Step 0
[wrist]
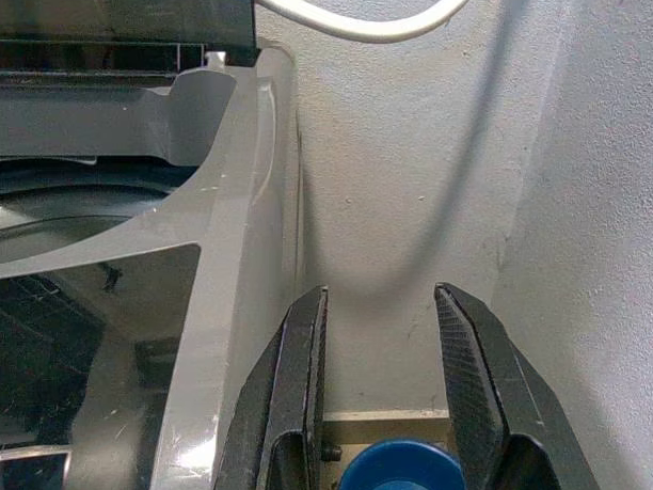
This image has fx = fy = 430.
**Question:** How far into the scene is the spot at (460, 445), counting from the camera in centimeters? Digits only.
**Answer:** 8.5

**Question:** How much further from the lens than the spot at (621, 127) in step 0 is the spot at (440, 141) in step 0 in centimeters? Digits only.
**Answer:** 15.9

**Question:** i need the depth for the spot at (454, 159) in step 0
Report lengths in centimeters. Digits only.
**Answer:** 58.1

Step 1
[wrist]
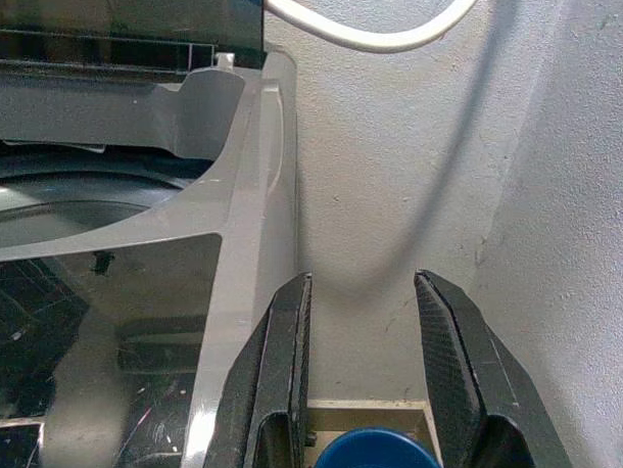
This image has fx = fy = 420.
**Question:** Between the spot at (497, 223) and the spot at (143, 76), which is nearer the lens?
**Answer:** spot at (143, 76)

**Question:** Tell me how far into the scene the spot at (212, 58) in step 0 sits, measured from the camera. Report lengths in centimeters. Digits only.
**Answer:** 36.1

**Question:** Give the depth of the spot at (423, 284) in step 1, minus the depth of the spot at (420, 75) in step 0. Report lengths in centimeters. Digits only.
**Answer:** -41.7

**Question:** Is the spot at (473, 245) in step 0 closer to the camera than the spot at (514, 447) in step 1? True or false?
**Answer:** False.

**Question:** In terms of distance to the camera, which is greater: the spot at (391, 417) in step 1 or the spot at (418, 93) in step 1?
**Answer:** spot at (391, 417) in step 1

